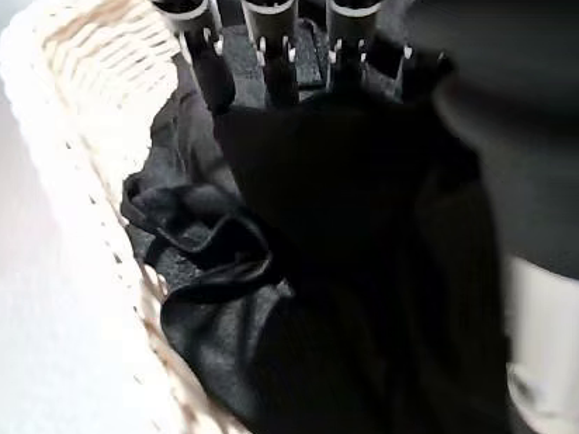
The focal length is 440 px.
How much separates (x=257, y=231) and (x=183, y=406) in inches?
2.54

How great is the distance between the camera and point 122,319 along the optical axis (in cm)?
17.1

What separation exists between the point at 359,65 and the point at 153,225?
9.7 cm

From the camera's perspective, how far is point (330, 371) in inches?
4.89

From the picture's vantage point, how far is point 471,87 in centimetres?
6.2

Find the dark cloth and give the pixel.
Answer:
(253,333)

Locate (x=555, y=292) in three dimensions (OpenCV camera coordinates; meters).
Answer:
(0.045, 0.013, 0.074)

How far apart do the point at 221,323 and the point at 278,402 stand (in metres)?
0.031

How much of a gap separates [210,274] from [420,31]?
0.108m

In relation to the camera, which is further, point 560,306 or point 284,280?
point 284,280

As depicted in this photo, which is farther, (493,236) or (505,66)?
(493,236)

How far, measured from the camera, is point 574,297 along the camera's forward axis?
7.3cm

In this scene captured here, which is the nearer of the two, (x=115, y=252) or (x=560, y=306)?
(x=560, y=306)

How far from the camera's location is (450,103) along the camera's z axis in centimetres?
6.5

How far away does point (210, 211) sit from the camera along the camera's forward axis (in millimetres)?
159

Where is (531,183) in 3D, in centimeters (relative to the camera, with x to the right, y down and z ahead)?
(3.4, -0.5, 6.3)

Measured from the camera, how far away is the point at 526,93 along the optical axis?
5.7 centimetres

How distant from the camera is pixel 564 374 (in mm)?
85
